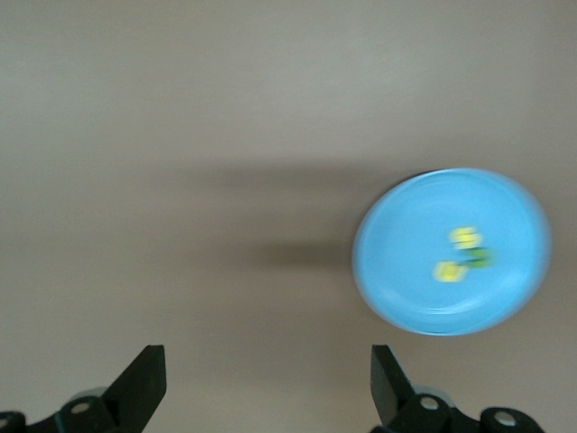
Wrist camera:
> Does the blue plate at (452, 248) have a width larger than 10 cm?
Yes
